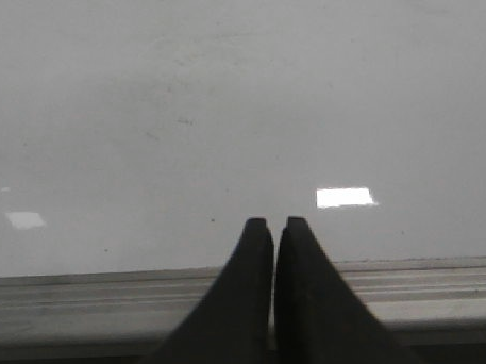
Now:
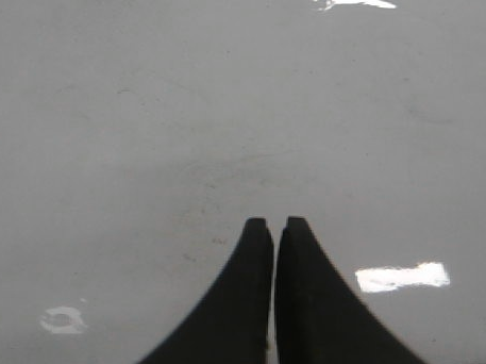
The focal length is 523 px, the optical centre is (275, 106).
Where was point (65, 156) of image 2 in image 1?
[15, 18]
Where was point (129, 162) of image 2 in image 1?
[88, 29]
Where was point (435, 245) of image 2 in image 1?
[414, 139]
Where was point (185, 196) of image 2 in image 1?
[150, 71]
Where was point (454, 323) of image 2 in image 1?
[424, 217]
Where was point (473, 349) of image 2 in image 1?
[441, 244]
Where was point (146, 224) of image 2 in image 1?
[105, 98]
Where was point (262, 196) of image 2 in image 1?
[235, 77]
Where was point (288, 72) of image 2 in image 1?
out of view
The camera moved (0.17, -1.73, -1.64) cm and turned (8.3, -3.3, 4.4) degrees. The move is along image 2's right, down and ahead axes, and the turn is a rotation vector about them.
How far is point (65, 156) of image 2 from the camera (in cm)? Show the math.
Match in image 1: (15, 18)
Lens distortion: small
Without the rotation = (15, 18) rotated by (-8.3, 3.3, -4.4) degrees = (51, 114)
Shift in y = 114 - 156 = -42 px
Pixels from centre = 114 - 106 = 8 px
Depth = (focal length * move down - pixels from centre * move ahead) / shift = (523 * (-1.73) - 8 * (-1.64)) / (-42) = (-904.79 - (-13.12)) / (-42) = -891.67 / (-42) = 21.2 cm
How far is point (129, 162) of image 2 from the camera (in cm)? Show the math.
Match in image 1: (88, 29)
Lens distortion: small
Without the rotation = (88, 29) rotated by (-8.3, 3.3, -4.4) degrees = (120, 119)
Shift in y = 119 - 162 = -43 px
Pixels from centre = 119 - 106 = 13 px
Depth = (focal length * move down - pixels from centre * move ahead) / shift = (523 * (-1.73) - 13 * (-1.64)) / (-43) = (-904.79 - (-21.32)) / (-43) = -883.47 / (-43) = 20.5 cm
